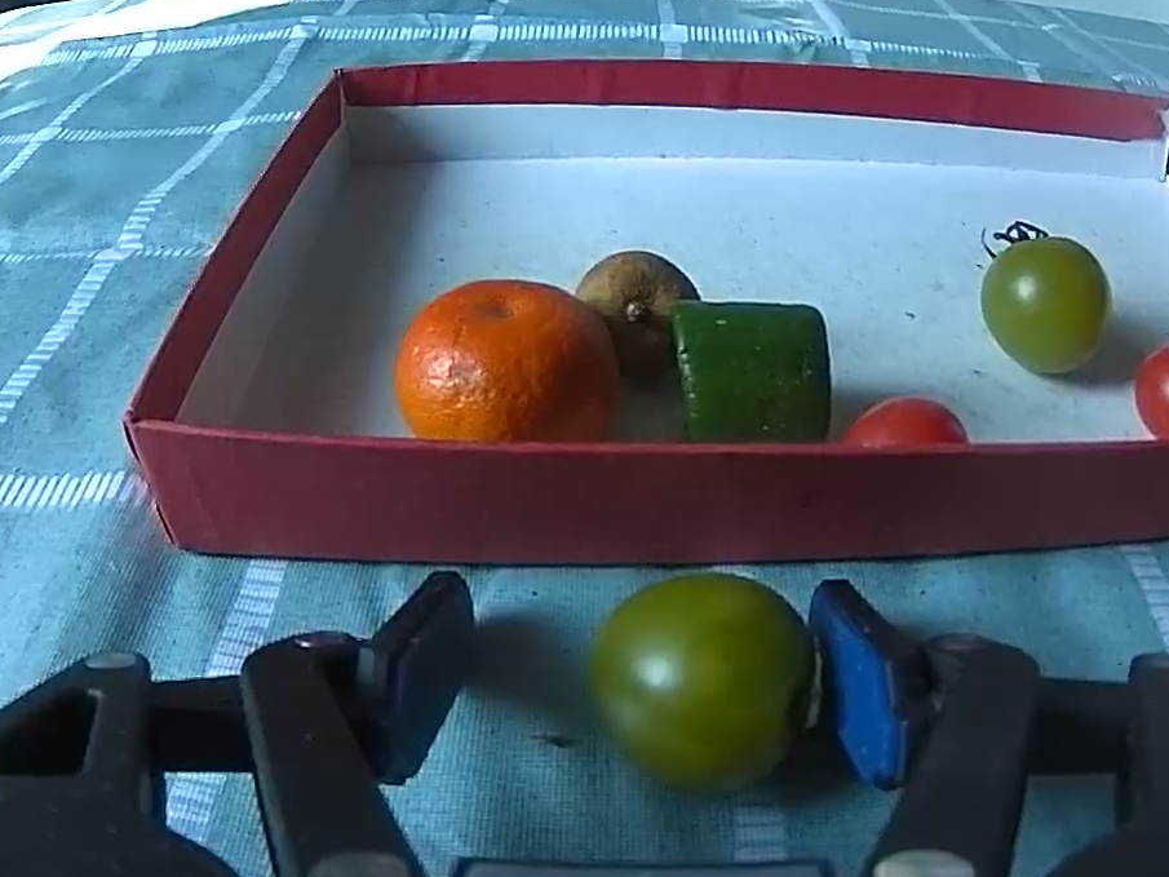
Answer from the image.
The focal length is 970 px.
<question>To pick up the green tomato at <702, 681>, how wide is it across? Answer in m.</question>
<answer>About 0.034 m across.</answer>
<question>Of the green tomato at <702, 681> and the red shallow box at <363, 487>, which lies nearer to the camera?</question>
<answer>The green tomato sits closer.</answer>
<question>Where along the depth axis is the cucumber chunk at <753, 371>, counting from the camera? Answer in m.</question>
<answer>It's about 0.185 m away.</answer>
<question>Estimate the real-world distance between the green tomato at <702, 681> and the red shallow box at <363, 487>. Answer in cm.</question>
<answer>Around 6.9 cm.</answer>
